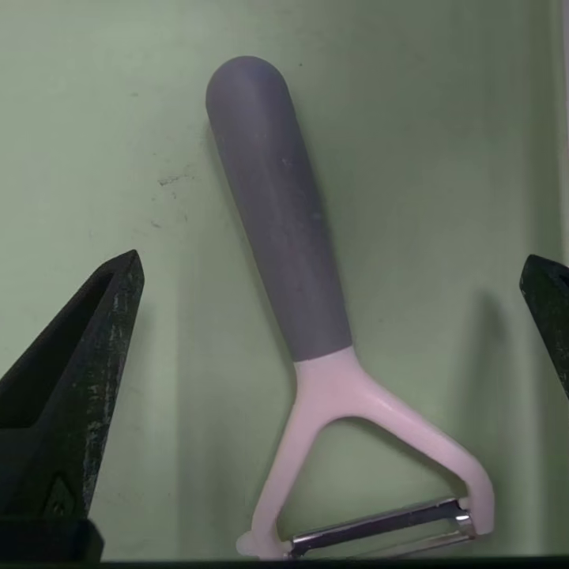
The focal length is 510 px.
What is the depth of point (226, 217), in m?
0.15
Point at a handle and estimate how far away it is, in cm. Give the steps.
Pixel: (248, 101)
Edge pixels: (235, 58), (322, 354)
Size in the image = √((322 − 235)² + (354 − 58)²) = 309 px
Physical size ≈ 8.2 cm
Depth = focal length × physical size / size in the image = 510 × 8.2 / 309 = 13.5 cm
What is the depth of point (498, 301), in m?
0.14
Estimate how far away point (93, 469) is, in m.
0.09
